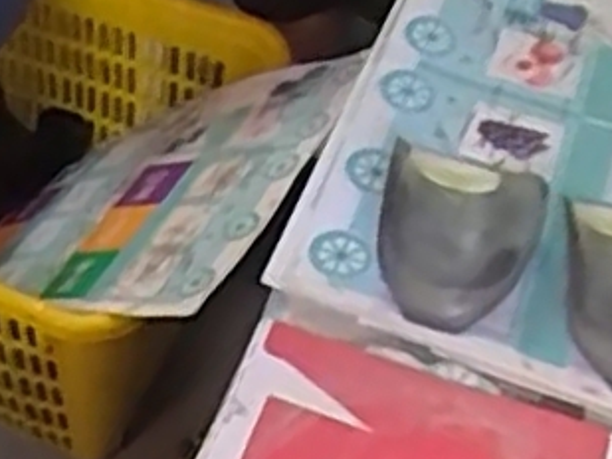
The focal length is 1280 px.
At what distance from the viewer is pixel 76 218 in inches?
60.58

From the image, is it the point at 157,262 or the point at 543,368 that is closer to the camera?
the point at 543,368

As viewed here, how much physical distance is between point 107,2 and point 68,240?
0.368 metres

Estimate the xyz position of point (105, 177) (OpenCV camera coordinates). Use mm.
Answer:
(-252, -66, 1593)

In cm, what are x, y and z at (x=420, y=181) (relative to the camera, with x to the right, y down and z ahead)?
(7.8, -3.5, 90.3)

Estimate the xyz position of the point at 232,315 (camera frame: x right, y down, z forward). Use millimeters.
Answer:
(-75, 86, 1304)

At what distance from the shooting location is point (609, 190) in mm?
973

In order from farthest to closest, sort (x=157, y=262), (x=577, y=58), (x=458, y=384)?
(x=157, y=262)
(x=577, y=58)
(x=458, y=384)

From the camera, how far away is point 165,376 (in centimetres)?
140.2

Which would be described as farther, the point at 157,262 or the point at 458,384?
the point at 157,262

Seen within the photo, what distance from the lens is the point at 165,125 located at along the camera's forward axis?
1666mm

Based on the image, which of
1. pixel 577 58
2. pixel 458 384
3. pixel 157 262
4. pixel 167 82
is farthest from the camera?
pixel 167 82

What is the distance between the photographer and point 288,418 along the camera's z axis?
0.782 metres

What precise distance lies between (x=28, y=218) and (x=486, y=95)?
0.800 m

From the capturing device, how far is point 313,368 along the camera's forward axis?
0.812 metres

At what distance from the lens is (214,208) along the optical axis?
1.362 metres

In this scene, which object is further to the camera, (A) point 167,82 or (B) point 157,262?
(A) point 167,82

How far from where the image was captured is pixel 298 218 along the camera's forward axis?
0.891 meters

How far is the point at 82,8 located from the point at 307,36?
0.406m

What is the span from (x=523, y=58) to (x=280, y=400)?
1.289 ft

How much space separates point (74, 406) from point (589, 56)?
76.7cm

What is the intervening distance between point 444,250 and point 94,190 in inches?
31.97

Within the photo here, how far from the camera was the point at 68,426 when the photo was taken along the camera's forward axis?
155.2 centimetres
